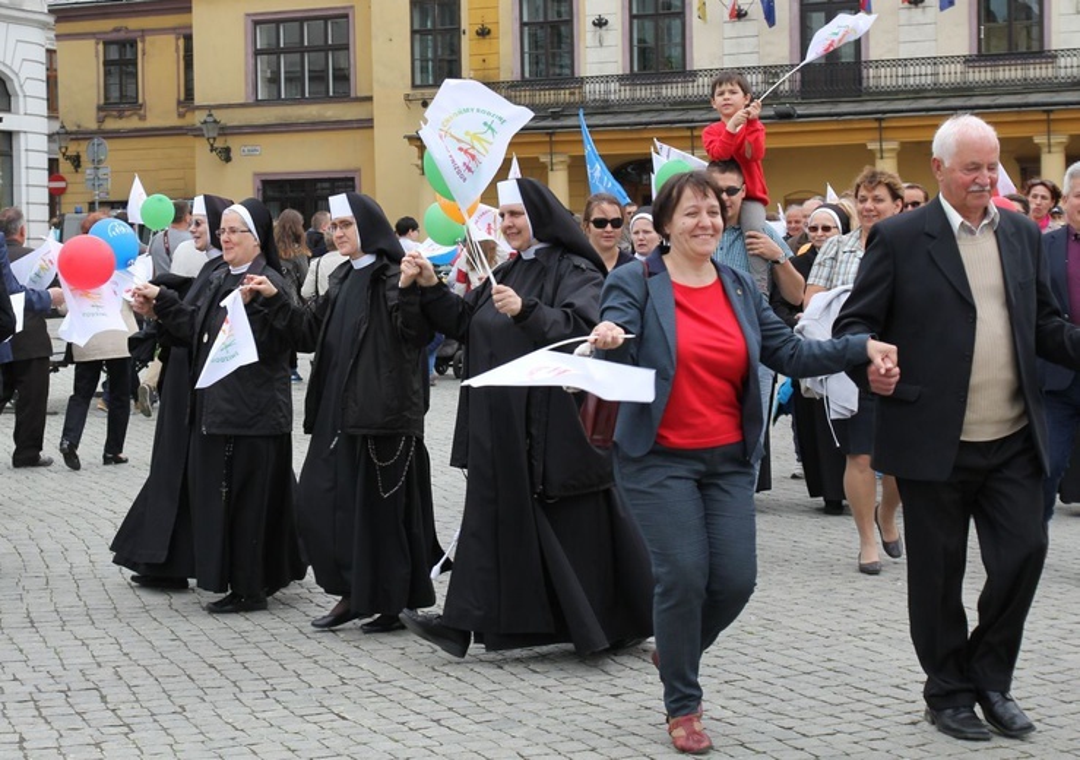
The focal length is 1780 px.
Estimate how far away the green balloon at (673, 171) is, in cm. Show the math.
Edge pixels: (655, 187), (691, 165)
Real size ≈ 24.7 cm
Size in pixels = √((691 − 655)² + (187 − 165)²) = 42 px
Distance from the camera = focal length × real size / size in pixels = 1780 × 24.7 / 42 = 1046.8 cm
